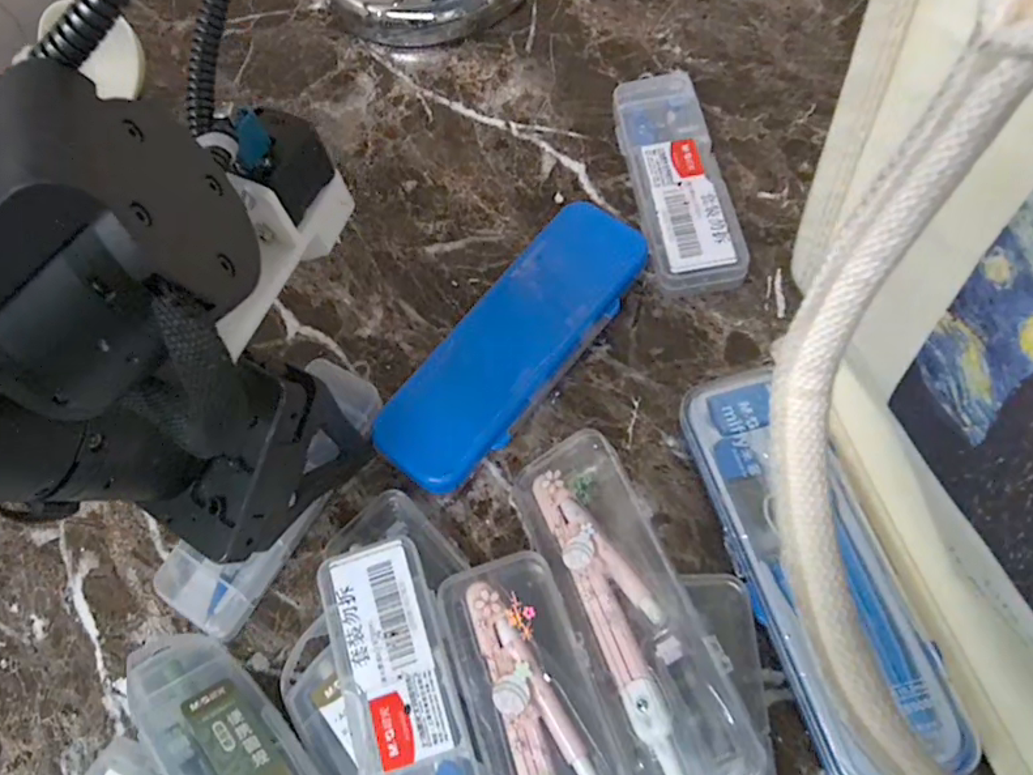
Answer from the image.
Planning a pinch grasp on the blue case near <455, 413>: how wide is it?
About 2.0 inches across.
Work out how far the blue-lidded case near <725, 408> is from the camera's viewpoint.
14.8 inches.
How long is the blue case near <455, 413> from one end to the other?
Maybe 6.2 inches.
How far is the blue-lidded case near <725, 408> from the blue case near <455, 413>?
About 4.6 inches apart.
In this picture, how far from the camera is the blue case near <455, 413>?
I'd say 15.5 inches.
